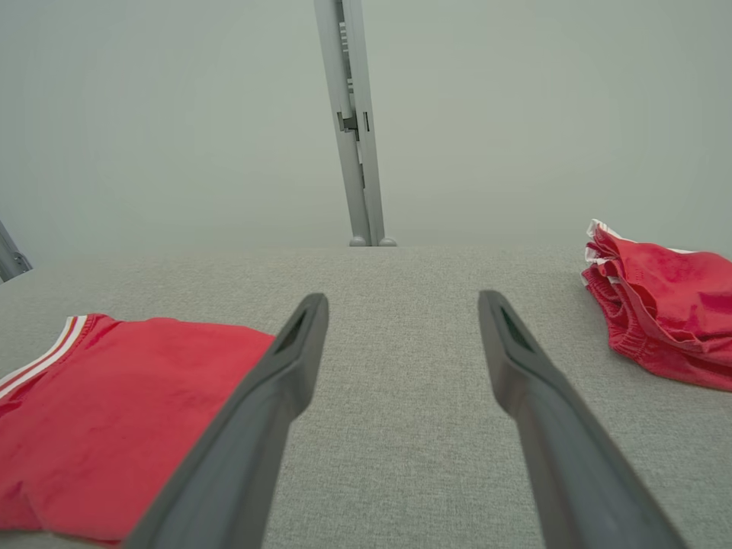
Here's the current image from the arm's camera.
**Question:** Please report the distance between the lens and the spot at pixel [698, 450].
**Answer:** The camera is 21.7 centimeters from the spot at pixel [698, 450].

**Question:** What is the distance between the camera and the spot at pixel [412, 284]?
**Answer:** Close to 41.5 centimeters.

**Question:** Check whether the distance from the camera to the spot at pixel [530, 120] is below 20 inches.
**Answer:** no

